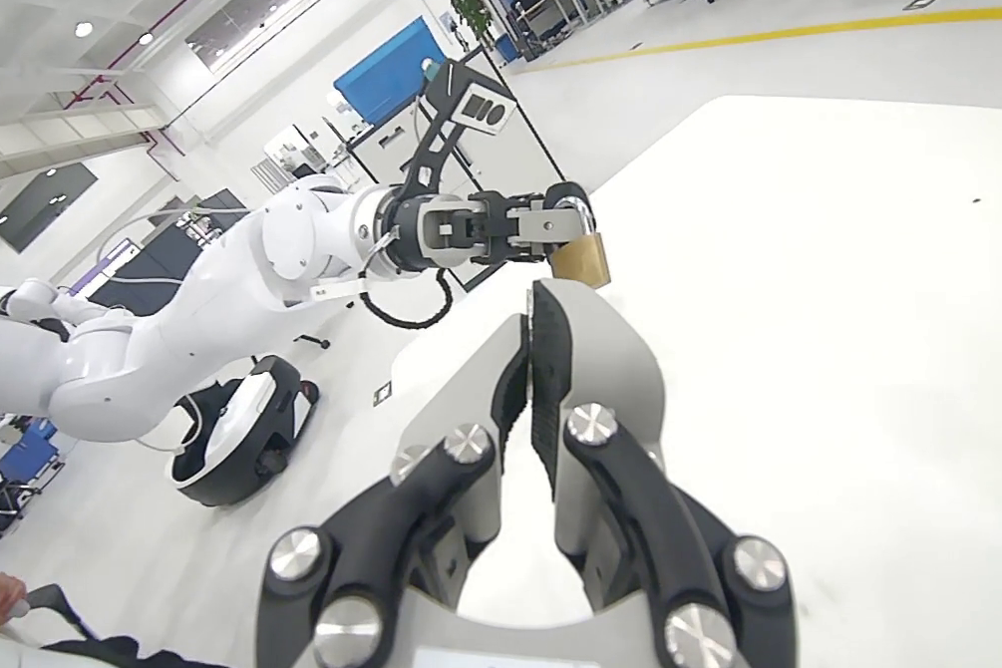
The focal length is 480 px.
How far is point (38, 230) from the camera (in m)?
5.16
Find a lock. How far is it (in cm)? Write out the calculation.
Location: (582, 258)
Opposite edges: (553, 270), (606, 259)
Apparent size = √((606 - 553)² + (270 - 259)²) = 54 px
Physical size ≈ 3.6 cm
Distance = focal length · physical size / apparent size = 480 · 3.6 / 54 = 32.0 cm
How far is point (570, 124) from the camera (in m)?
3.51
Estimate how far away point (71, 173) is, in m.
5.28
